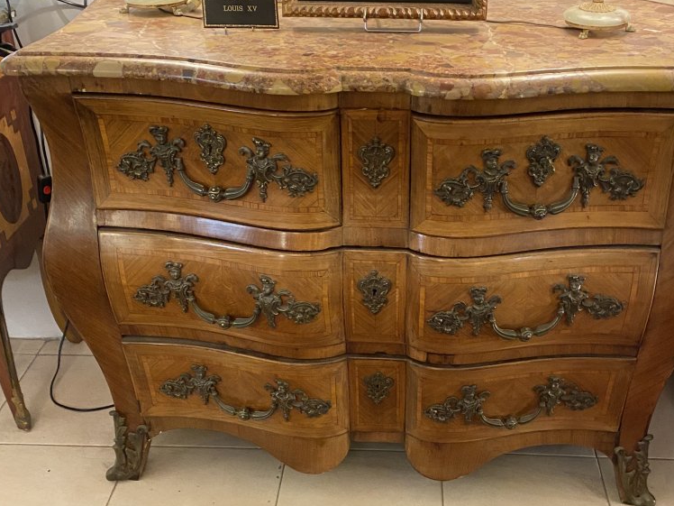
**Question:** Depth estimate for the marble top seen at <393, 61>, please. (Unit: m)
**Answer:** 1.76

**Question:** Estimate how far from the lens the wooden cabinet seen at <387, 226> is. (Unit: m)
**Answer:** 1.88

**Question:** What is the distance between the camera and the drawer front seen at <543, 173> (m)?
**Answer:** 1.81

